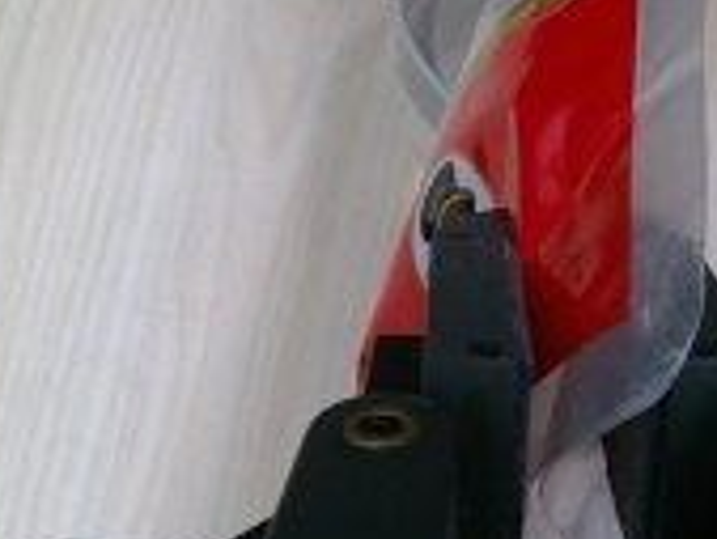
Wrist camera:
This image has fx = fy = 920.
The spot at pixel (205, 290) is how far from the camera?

37.6 cm

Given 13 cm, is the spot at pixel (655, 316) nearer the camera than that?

yes

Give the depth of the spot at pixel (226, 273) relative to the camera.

37.7 cm

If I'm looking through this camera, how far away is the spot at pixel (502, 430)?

8.4 cm

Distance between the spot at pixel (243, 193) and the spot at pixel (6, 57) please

11.6 cm

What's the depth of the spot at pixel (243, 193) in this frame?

38.3 cm

